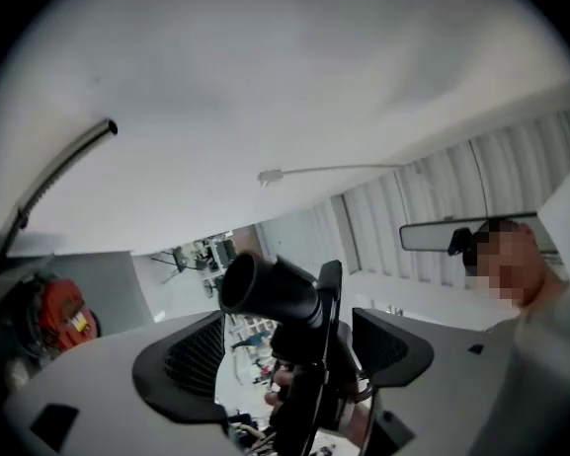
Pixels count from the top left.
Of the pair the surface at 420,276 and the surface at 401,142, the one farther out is the surface at 420,276.
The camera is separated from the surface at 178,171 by 36.1 cm.
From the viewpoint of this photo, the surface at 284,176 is 70.9 cm away.
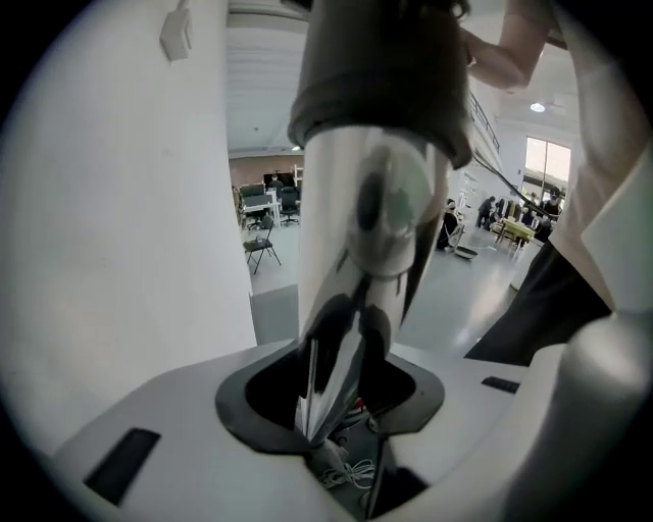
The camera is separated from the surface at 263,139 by 345.4 cm.
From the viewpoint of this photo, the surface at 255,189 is 323.5 cm away.
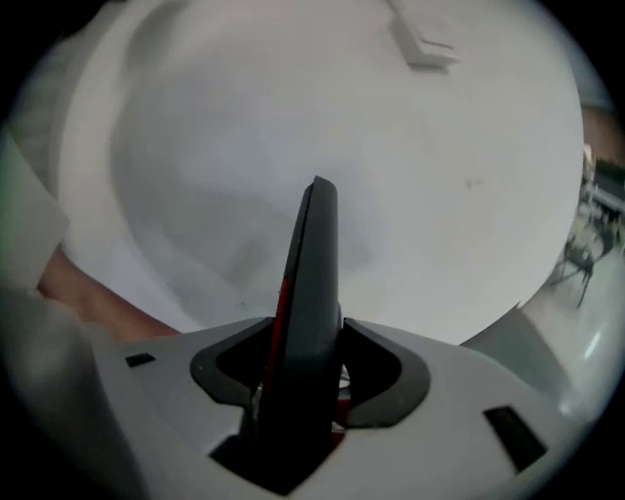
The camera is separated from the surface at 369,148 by 18.6 cm.
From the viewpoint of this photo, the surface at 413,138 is 17.0 cm away.
